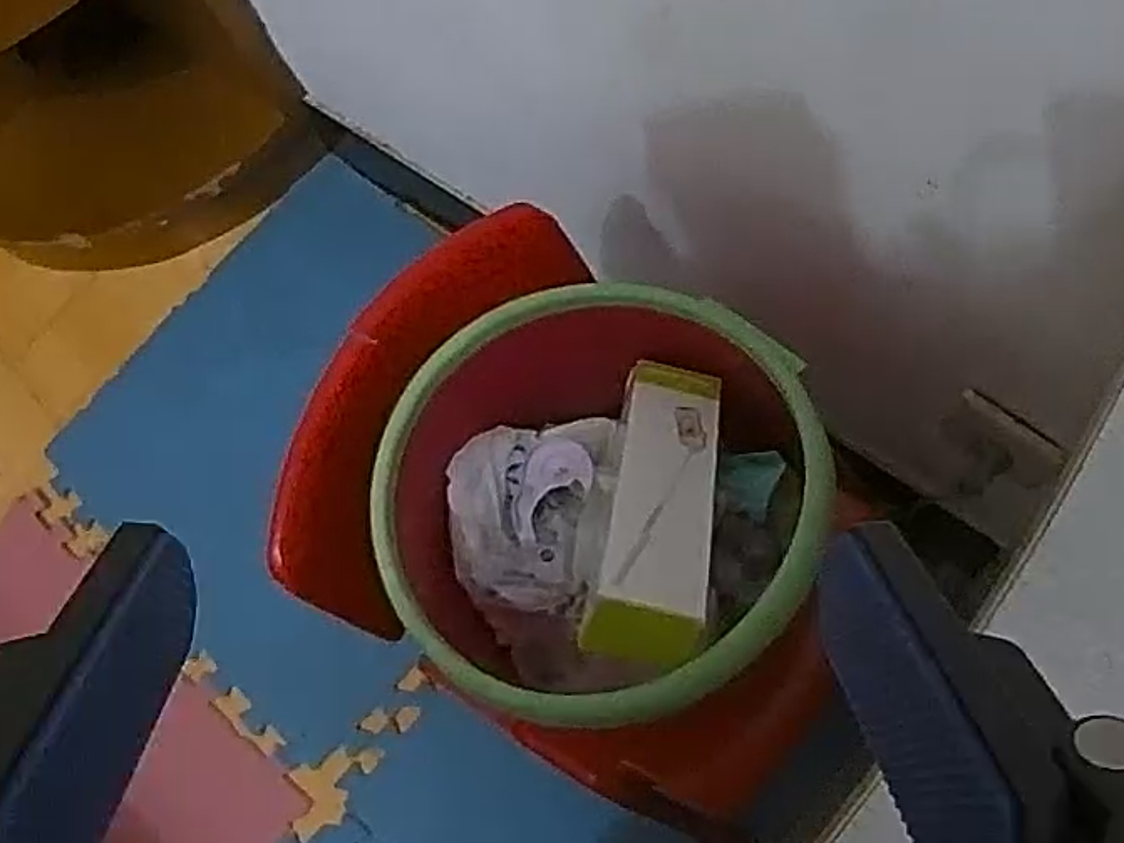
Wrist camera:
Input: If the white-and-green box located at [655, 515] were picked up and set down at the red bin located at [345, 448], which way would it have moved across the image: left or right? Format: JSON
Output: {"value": "left"}
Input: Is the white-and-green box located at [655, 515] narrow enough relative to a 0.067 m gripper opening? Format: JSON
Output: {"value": true}
